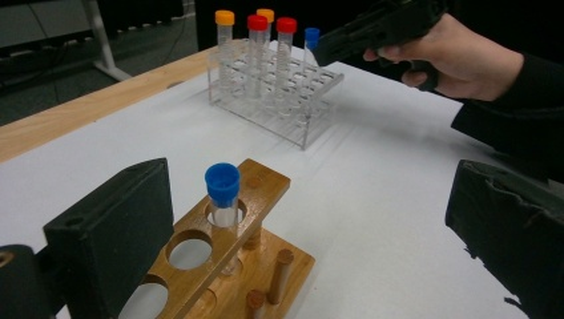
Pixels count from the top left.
Q: The point at x=371, y=178 is how far from the camera?
A: 326 mm.
Q: Less than 100 mm between the lens and the point at x=479, y=263?
A: No.
Q: Could you tell me how far apart the point at x=479, y=263 and the point at x=278, y=84 really are?
A: 264 mm.
